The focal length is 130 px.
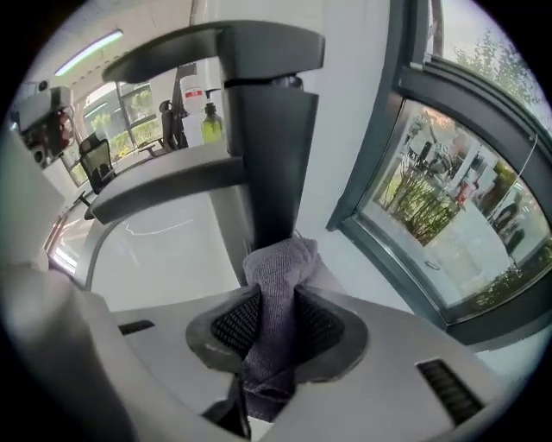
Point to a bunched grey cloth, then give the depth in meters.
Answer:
(278, 276), 0.100 meters

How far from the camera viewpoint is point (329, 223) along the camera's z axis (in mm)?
573

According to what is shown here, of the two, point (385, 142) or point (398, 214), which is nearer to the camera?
point (385, 142)

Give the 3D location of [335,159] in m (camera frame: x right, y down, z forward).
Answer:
(0.150, -0.166, 0.305)

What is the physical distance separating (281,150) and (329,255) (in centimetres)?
54.7

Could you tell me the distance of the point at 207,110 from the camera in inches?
8.69

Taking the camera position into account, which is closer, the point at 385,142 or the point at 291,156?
the point at 291,156

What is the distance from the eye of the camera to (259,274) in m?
0.103

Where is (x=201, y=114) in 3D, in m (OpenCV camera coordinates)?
(-0.866, -1.222, 1.087)

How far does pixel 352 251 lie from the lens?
0.539 m

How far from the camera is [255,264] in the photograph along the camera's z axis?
108mm

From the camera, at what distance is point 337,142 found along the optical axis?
0.265 meters

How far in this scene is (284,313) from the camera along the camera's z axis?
0.294 feet

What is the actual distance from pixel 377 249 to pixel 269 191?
2.017ft

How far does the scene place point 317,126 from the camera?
0.214 meters

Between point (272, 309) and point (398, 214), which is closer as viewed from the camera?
point (272, 309)

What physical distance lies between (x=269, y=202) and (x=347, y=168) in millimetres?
380

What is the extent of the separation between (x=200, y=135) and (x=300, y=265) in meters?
1.824
